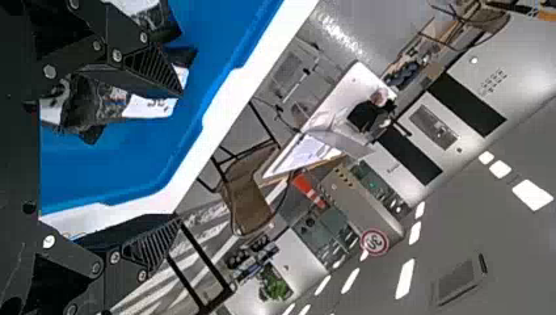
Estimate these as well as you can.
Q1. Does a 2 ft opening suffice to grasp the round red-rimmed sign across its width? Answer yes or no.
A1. yes

